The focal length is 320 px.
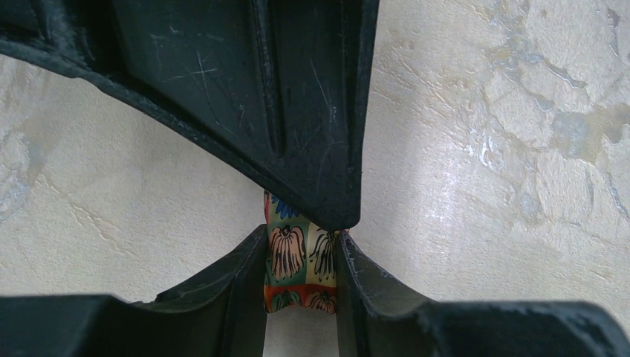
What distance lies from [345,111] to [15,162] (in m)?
0.175

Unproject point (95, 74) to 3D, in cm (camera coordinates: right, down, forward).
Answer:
(-5.0, -2.4, 7.1)

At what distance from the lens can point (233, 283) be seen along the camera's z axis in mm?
83

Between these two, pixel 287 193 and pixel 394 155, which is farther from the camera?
pixel 394 155

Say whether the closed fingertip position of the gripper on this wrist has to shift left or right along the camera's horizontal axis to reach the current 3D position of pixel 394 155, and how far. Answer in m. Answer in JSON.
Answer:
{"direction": "right", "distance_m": 0.045}

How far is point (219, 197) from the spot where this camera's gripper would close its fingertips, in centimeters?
4.6

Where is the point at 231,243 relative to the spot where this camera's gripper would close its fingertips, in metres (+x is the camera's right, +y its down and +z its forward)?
(-0.035, 0.007, 0.008)

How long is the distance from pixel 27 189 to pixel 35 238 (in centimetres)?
2.5

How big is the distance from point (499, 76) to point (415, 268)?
0.356 ft

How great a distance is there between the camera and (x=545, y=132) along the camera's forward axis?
16.2 cm

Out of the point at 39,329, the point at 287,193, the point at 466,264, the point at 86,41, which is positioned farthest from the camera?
the point at 466,264

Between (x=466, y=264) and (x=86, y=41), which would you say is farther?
(x=466, y=264)

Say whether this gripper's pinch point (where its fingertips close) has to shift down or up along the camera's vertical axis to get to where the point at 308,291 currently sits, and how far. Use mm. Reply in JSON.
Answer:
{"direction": "down", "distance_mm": 19}

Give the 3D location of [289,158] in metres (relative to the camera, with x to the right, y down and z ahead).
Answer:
(-0.009, -0.006, 0.094)

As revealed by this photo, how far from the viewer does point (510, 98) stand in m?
0.164

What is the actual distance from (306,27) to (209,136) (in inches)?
1.49

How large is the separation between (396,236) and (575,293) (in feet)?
0.295

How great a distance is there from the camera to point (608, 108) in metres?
0.164

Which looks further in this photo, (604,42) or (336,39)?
(604,42)

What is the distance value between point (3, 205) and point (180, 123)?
14.4 centimetres

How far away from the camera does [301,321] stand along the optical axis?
15.1 centimetres

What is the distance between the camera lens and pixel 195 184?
0.524 feet

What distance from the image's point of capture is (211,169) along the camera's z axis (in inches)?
6.32

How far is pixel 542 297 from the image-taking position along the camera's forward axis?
0.500 ft

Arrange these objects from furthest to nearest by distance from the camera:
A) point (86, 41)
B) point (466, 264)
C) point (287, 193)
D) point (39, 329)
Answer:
point (466, 264) → point (287, 193) → point (86, 41) → point (39, 329)

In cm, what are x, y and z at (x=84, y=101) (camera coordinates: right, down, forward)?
(-12.1, -4.0, 16.4)

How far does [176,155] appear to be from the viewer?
0.161 metres
